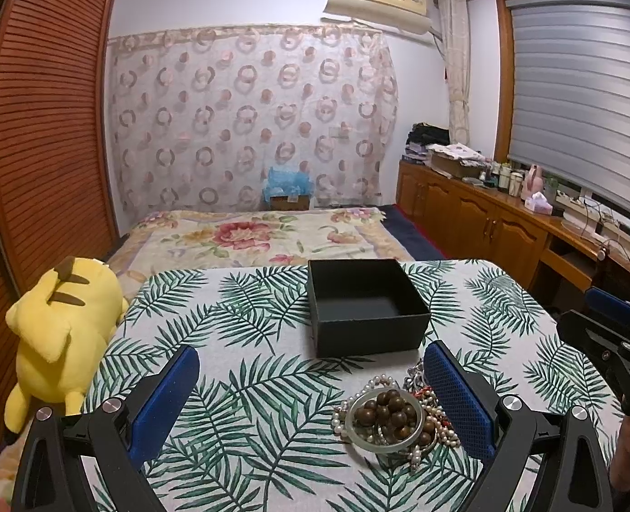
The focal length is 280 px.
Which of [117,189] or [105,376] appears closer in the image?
[105,376]

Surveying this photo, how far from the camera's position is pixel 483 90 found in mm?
1629

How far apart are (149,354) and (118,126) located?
2.179m

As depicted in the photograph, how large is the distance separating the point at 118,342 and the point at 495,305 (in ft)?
1.864

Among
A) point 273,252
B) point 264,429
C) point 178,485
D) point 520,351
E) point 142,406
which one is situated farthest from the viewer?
point 273,252

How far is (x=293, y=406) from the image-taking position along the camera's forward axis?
0.242 m

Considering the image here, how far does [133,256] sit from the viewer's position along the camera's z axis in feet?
3.037

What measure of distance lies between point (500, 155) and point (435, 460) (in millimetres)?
2138

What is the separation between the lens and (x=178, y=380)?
0.087m

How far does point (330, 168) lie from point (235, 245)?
131.1 cm

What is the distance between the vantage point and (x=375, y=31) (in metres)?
1.717

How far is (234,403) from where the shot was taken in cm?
23.9

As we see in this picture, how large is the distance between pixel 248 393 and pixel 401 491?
17.5 cm

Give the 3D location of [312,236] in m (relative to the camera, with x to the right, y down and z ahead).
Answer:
(-0.010, -0.088, 1.298)

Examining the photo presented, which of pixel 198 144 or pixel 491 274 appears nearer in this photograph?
pixel 491 274

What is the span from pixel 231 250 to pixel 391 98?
72.78 inches

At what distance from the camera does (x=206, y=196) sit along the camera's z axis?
206.5 centimetres

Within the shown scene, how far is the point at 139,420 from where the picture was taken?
2.28 inches

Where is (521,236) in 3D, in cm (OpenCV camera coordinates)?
(107.4, -11.1, 116.7)

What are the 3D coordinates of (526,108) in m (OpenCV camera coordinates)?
(1.486, -1.056, 1.341)

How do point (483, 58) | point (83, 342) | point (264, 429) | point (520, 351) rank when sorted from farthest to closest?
point (483, 58), point (83, 342), point (520, 351), point (264, 429)

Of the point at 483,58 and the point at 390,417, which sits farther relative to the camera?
the point at 483,58

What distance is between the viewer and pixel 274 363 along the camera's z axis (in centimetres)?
29.1
